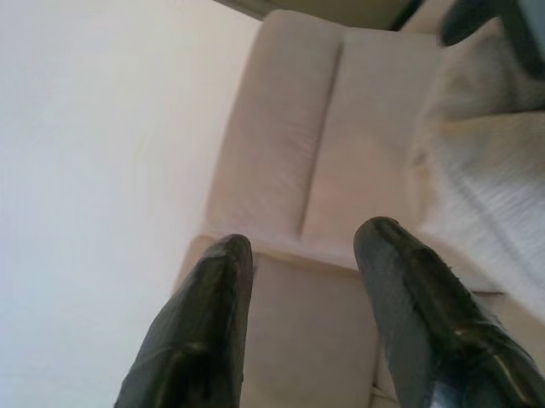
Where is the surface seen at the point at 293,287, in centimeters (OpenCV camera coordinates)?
(5.4, 21.8, 91.2)

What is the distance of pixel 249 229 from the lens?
730 mm

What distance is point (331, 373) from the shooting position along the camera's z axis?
86.9cm

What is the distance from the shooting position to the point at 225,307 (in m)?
0.064

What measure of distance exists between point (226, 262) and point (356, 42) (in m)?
0.951

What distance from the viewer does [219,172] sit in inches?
31.18

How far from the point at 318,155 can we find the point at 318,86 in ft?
0.631

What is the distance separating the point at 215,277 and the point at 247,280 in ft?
0.070

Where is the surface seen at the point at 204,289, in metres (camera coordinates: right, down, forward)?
(-0.013, 0.016, 0.067)

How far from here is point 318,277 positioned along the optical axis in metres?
0.920

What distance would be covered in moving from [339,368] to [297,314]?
0.170m

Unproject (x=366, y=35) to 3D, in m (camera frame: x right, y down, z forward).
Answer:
(0.246, -0.451, 0.889)

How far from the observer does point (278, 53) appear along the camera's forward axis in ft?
2.878

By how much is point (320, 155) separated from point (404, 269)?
29.57 inches

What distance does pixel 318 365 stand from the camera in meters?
0.872

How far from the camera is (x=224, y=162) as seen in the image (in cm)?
80.6

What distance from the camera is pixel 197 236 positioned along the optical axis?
3.175 feet
